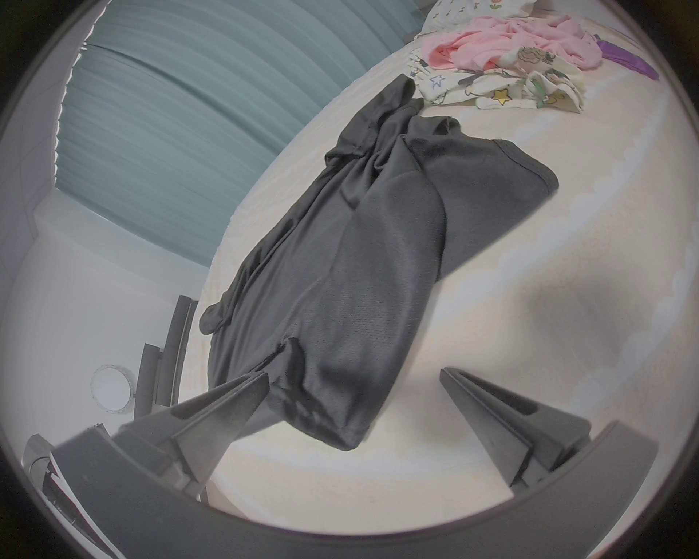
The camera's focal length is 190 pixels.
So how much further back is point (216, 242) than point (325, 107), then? 1060mm
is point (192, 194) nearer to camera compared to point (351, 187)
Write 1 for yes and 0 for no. 0
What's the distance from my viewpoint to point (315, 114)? 1054mm
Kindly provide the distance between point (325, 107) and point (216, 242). 1794mm
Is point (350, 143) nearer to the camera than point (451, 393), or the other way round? point (451, 393)
